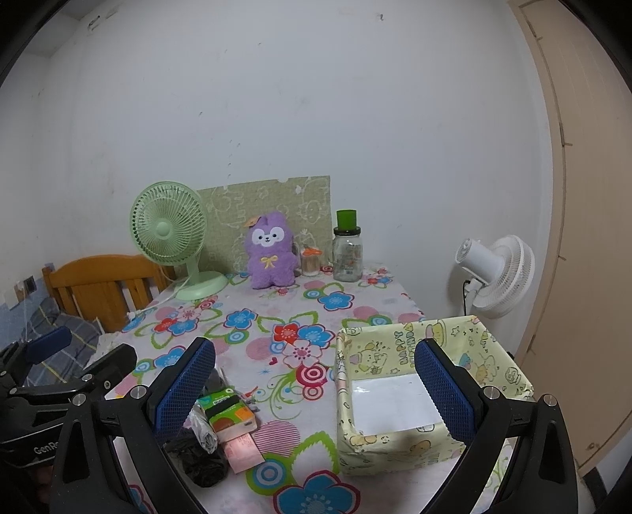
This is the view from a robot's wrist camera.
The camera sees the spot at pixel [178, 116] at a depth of 22.8 in.
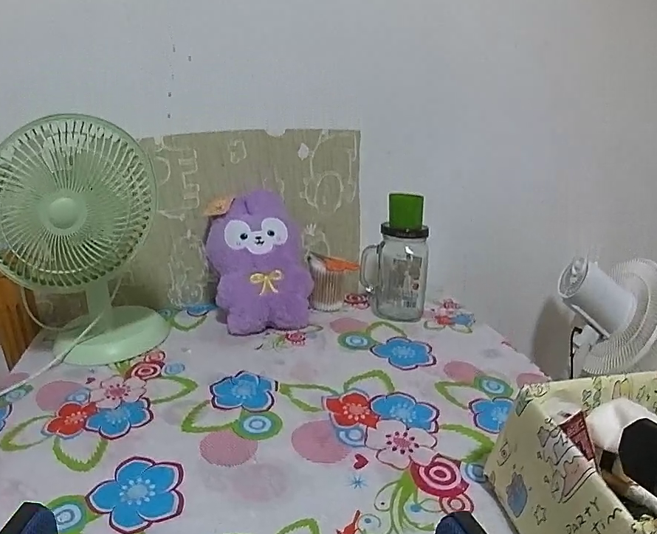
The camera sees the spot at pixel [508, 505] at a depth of 12.0 in.
